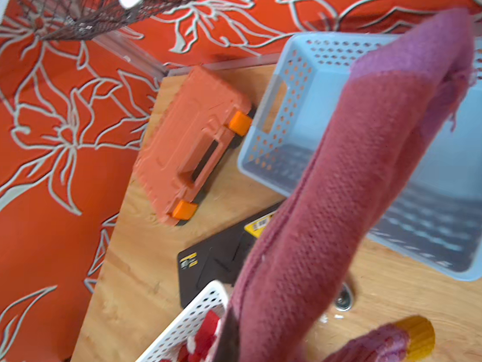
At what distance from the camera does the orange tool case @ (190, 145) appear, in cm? 55.3 cm
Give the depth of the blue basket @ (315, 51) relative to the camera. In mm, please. 443 mm
